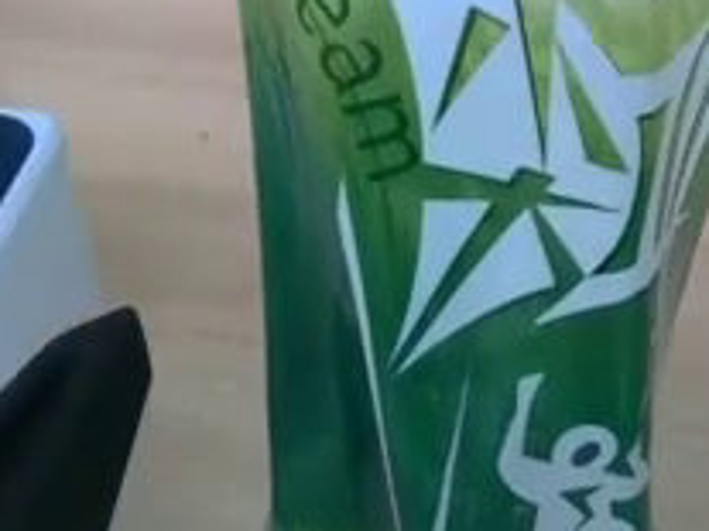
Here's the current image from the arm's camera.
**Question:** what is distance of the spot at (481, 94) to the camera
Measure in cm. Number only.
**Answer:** 10.7

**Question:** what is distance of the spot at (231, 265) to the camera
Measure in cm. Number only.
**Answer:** 32.0

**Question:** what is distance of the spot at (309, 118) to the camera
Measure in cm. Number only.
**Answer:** 11.6

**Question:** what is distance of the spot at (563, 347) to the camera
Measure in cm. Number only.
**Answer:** 12.7

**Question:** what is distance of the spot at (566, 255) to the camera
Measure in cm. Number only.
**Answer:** 11.8

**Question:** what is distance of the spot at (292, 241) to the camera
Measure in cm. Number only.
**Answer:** 13.3

